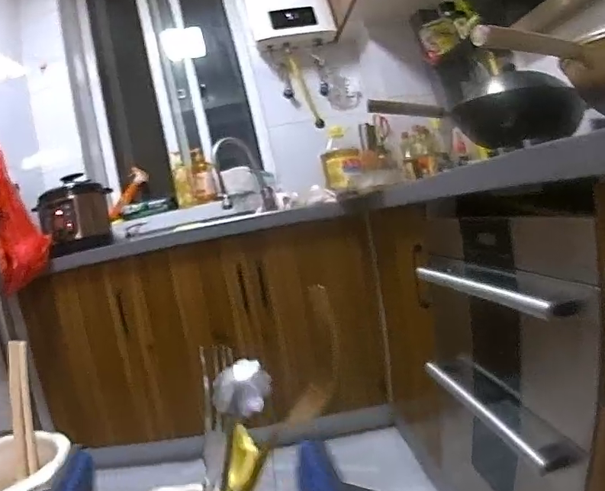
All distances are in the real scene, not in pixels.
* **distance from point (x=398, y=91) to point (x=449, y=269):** 1.1 m
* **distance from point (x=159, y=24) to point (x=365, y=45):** 1.0 m
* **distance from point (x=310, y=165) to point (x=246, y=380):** 1.9 m
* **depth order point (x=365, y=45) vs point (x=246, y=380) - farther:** point (x=365, y=45)
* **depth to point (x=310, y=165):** 2.0 m
